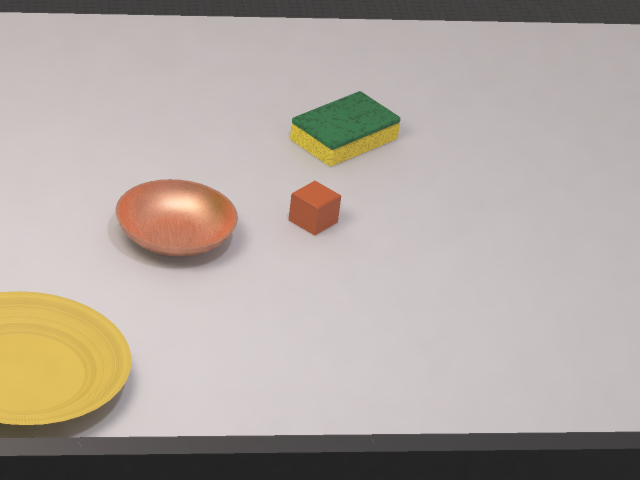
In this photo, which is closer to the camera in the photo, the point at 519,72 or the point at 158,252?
the point at 158,252

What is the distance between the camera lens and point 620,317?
2.278 meters

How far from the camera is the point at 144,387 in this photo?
6.968 feet

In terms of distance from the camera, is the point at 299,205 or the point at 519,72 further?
the point at 519,72

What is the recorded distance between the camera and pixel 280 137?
246.5 centimetres

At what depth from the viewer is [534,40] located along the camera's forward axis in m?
2.672

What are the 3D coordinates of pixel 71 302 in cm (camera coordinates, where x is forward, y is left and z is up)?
(217.5, 21.5, -5.4)

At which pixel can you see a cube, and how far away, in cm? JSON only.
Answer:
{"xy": [314, 207], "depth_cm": 231.6}

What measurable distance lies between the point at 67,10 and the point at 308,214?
1.899 meters

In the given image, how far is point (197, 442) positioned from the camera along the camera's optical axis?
1.848 m

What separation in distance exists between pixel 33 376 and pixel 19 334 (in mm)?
58

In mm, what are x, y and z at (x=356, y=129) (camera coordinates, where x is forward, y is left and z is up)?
(2442, -35, 107)

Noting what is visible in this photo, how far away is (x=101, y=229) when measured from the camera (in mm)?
2306

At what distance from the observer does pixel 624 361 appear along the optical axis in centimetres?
222.4

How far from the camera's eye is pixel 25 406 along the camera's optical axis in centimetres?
208.1

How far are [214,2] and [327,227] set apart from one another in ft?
6.313

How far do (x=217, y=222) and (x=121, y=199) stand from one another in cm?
9.1
